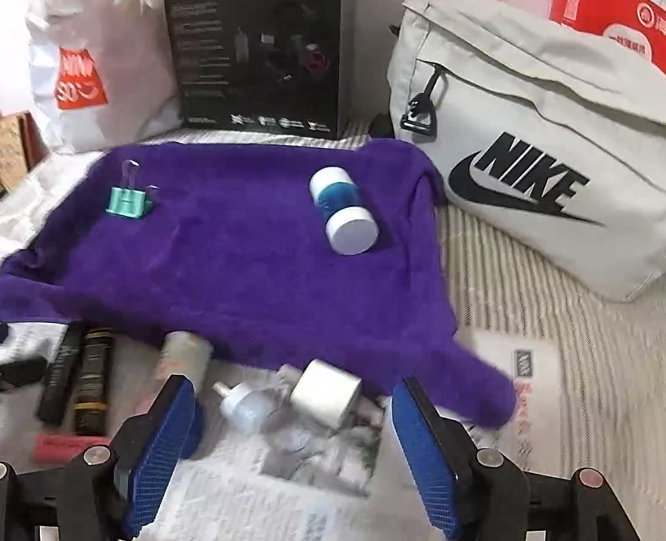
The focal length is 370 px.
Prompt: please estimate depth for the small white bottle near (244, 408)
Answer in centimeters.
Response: 18.1

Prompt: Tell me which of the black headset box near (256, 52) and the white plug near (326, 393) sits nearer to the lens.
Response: white plug

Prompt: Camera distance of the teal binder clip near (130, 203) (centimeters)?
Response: 30.9

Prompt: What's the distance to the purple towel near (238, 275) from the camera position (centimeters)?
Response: 26.8

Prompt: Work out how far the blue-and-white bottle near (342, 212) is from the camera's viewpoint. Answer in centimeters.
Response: 26.8

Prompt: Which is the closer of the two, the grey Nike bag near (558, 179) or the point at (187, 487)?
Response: point at (187, 487)

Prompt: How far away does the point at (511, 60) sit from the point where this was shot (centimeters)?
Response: 25.3

